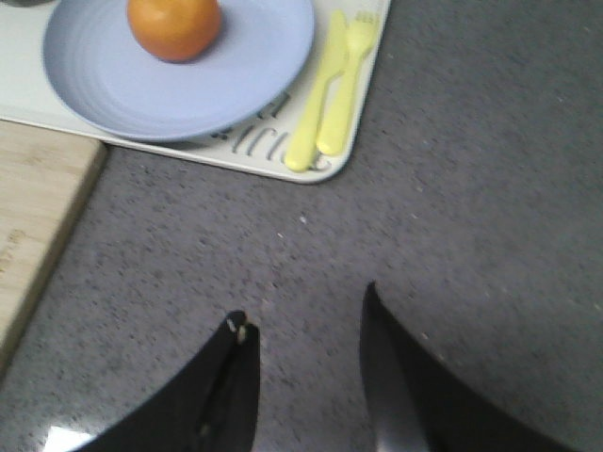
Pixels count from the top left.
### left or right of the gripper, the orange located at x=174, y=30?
Left, as far as I can tell.

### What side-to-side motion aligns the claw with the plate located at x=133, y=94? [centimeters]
Something like 14.8 cm left.

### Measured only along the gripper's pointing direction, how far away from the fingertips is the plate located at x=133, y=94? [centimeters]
The plate located at x=133, y=94: 31.4 cm.

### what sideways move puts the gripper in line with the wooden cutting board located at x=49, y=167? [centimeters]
About 19.9 cm left, I think.

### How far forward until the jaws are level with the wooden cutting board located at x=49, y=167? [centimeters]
Looks like 25.5 cm.

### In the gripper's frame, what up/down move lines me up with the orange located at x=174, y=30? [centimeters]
Shift 7.8 cm up.

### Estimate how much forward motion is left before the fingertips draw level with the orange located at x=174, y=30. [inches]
11.6 in from the fingertips.

